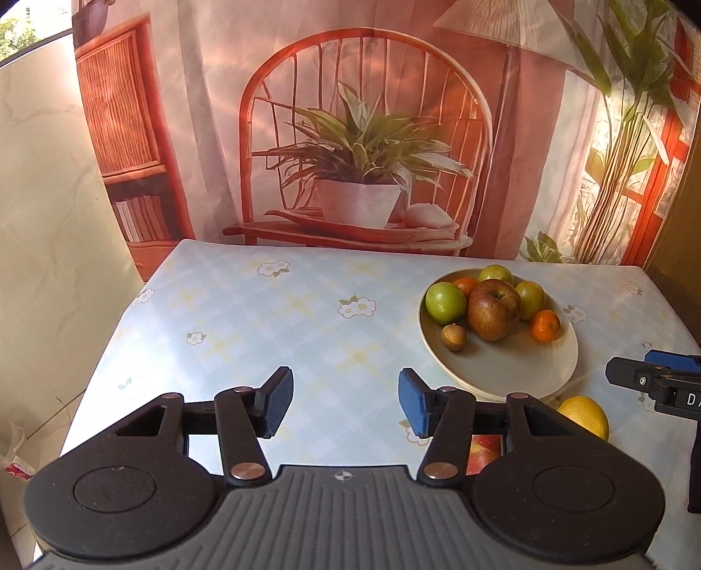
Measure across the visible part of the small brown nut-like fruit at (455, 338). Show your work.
Actual size ≈ 3.0 cm
Opposite edges: (443, 326), (464, 347)
Apparent size = √((464 − 443)² + (347 − 326)²) = 30 px
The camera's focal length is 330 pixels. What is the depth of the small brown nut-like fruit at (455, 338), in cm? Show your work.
Depth = focal length × actual size ÷ apparent size = 330 × 3.0 ÷ 30 = 33.0 cm
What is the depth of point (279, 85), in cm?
40.3
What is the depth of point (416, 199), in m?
0.518
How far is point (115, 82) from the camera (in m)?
0.369
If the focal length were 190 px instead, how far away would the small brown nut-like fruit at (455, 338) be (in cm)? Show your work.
Depth = focal length × actual size ÷ apparent size = 190 × 3.0 ÷ 30 = 19.0 cm
